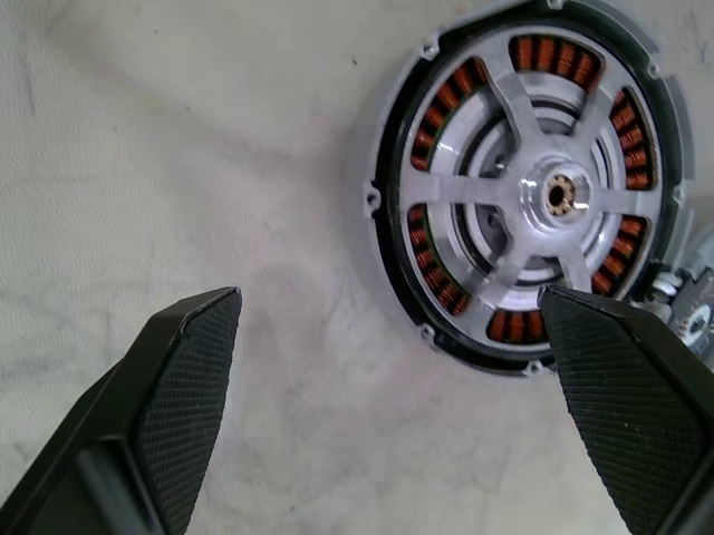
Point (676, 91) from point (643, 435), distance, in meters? About 0.128m apart.
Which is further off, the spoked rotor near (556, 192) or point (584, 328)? The spoked rotor near (556, 192) is the more distant one.
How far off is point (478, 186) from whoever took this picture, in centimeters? Roughly 13.1cm from the viewpoint.
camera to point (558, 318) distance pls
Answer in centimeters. Roughly 9.2cm.
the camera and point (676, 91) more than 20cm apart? Nope
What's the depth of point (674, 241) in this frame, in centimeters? About 15.5cm from the camera.
